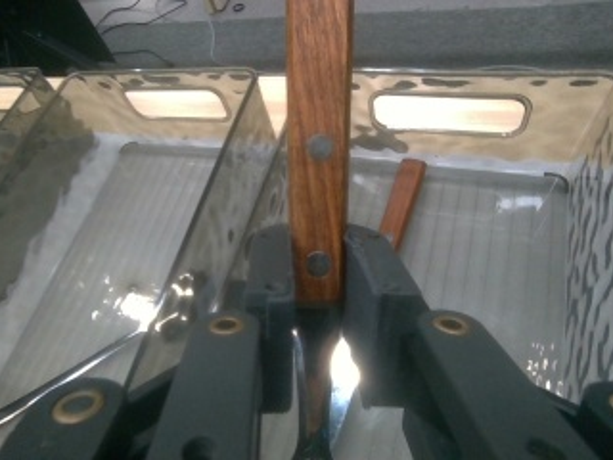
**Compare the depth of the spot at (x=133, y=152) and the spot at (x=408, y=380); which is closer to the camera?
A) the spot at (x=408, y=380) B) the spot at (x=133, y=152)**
A

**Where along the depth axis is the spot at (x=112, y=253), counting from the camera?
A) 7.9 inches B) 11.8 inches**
B

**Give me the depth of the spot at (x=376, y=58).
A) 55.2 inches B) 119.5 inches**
A

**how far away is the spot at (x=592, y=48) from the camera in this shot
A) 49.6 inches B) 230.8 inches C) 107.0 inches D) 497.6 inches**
A

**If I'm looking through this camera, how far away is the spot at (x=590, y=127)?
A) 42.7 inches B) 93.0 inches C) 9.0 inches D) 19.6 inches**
C

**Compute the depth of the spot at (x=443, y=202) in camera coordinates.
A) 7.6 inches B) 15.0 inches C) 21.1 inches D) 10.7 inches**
D

